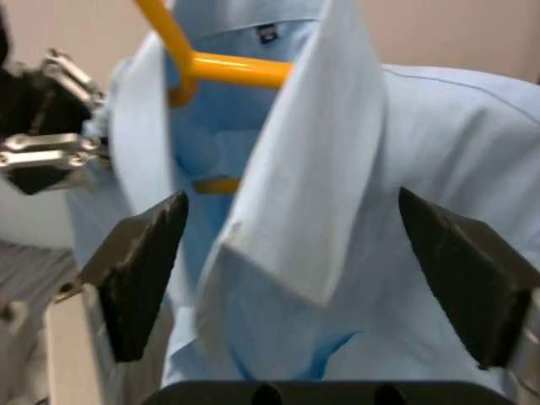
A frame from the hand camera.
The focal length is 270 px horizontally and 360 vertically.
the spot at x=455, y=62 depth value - 0.558 m.
